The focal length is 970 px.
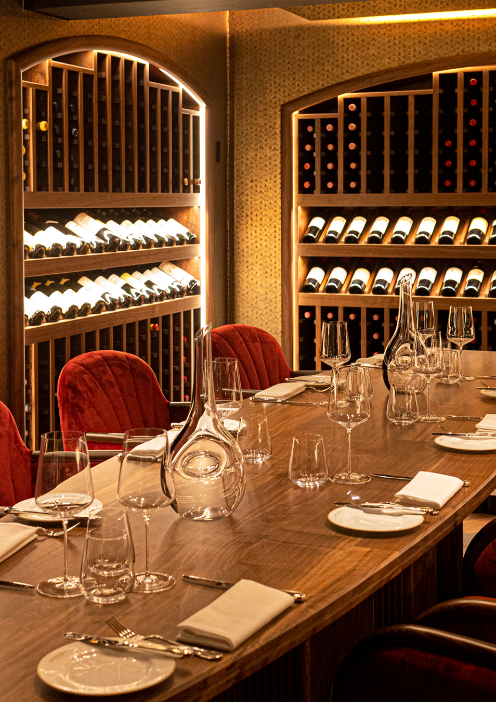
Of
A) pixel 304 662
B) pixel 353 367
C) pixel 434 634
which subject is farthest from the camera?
pixel 353 367

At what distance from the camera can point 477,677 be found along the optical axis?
5.72ft

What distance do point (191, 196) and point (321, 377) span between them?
2230 mm

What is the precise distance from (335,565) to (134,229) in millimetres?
3747

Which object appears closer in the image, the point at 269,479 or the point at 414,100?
the point at 269,479

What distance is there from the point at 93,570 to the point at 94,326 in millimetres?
3407

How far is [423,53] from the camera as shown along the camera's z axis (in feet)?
19.2

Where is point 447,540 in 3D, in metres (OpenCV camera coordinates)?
(0.66, 0.62, 3.23)

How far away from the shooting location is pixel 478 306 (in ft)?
18.5

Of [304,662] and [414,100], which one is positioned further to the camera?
[414,100]

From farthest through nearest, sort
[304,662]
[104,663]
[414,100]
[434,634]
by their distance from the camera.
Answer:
[414,100] > [304,662] > [434,634] > [104,663]

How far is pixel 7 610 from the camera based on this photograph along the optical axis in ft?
5.34

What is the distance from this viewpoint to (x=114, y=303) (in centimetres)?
506

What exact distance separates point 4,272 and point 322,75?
8.98ft

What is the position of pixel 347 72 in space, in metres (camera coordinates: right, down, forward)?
(0.61, -1.72, 6.03)

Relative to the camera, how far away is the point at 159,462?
2.09 meters

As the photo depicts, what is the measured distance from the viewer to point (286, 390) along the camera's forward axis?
3708 mm

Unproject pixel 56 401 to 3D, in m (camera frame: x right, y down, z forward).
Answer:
(-0.91, 0.24, 4.63)

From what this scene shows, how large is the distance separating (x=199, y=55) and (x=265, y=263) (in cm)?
140

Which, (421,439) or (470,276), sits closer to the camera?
(421,439)

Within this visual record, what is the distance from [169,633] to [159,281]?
165 inches

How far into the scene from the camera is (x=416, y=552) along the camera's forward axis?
6.43ft

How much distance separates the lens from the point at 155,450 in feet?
7.23
